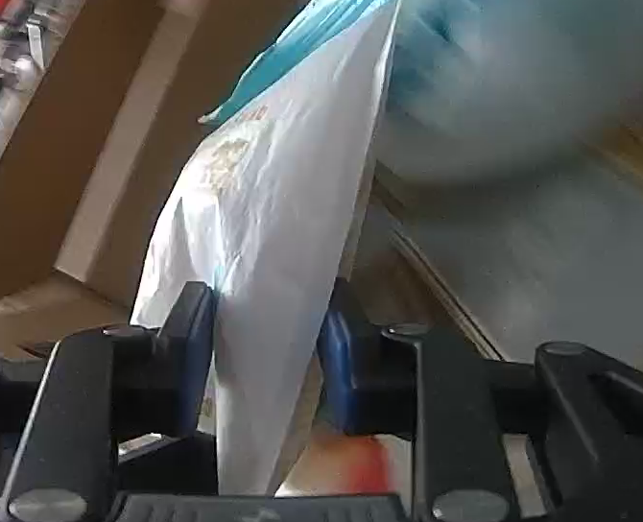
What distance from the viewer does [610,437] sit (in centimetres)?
7.1

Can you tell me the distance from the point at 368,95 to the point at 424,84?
0.13m

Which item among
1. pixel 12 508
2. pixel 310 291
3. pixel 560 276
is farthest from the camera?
pixel 560 276

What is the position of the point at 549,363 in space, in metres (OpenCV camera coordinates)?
(0.029, 0.014, 0.087)

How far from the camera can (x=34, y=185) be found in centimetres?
51.4

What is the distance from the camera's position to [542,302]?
0.25 m

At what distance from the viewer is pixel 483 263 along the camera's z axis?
278 millimetres

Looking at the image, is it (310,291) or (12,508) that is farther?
(310,291)

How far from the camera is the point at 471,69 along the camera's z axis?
0.780ft

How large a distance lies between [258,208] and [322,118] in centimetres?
2.1

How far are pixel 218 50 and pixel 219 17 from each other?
1.7cm

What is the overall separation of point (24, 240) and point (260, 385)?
0.43 m

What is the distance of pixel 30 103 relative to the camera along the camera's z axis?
0.52 m

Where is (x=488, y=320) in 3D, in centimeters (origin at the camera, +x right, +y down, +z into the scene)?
(6.2, 2.3, 26.4)

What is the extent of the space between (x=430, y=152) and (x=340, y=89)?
0.15 meters

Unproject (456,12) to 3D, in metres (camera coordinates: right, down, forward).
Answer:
(0.048, -0.084, 0.235)

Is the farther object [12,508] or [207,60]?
[207,60]

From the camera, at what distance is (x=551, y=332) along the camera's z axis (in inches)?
9.44

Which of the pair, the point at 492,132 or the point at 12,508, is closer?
the point at 12,508

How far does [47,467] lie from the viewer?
6.5cm

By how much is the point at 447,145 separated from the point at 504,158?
22 millimetres

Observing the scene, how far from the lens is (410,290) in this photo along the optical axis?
11.87 inches

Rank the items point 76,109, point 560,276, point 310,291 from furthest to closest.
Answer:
point 76,109 → point 560,276 → point 310,291
